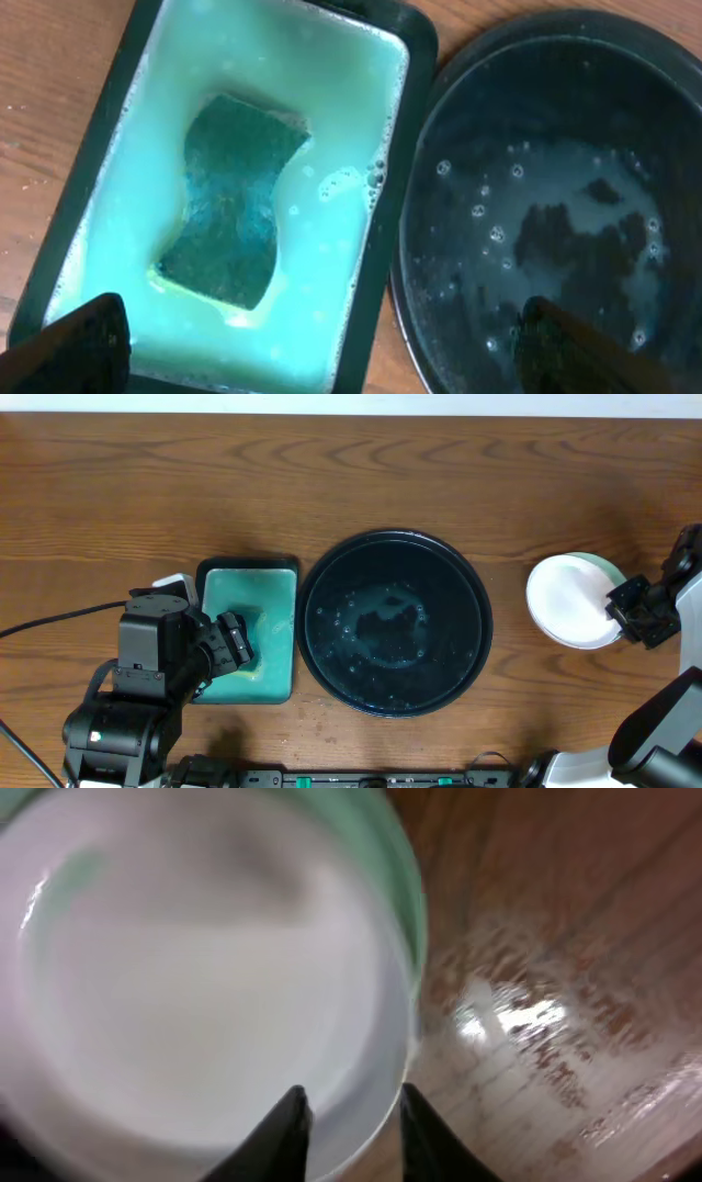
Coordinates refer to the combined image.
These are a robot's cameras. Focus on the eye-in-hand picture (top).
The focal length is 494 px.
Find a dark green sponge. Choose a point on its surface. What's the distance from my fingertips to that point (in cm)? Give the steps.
Where the fingertips would meet: pixel (317, 322), depth ≈ 9.5 cm
Dark green sponge: pixel (232, 203), depth ≈ 30.8 cm
Forward = object depth - fingertip depth = 30.8 - 9.5 = 21.3 cm
Right of the fingertips ≈ -5.5 cm
Down from the fingertips ≈ 0.0 cm
Distance = √(forward² + right² + down²) = √(21.3² + (-5.5)² + 0.0²) = 22.0 cm
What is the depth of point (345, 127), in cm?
33.4
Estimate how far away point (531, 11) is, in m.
0.396
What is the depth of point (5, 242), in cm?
28.0
